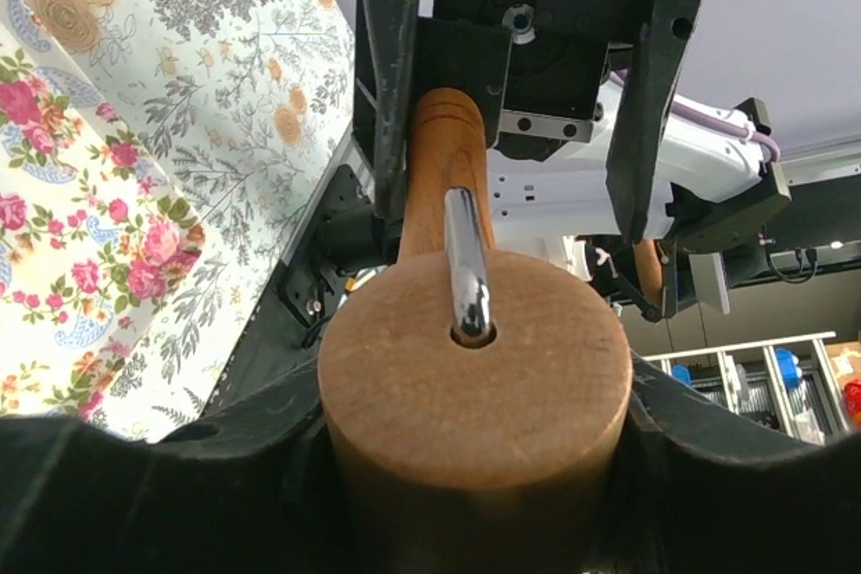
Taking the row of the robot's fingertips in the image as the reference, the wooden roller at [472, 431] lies below it.
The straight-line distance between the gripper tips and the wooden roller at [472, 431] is 83 mm.
